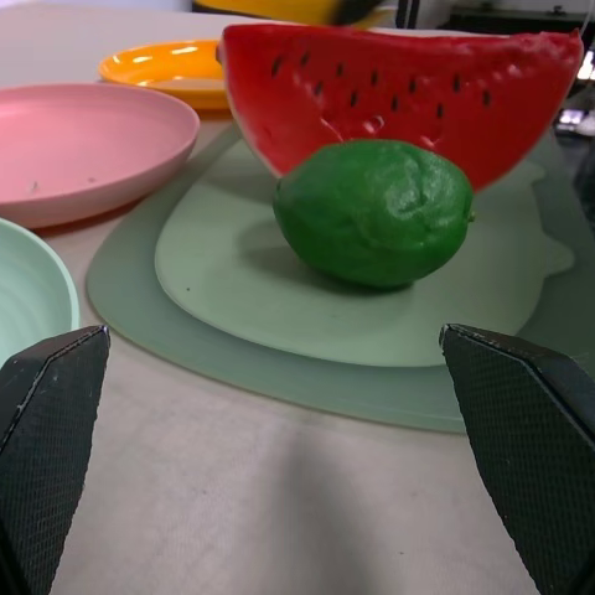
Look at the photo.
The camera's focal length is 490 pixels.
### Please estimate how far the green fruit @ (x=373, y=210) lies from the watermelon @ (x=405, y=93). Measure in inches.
~3.4 in

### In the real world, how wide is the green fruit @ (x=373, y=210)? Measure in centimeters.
Best guess: 6.8 cm.

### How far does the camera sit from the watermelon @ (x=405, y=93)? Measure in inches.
Roughly 8.4 in.

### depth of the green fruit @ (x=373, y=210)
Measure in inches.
Approximately 6.3 in.

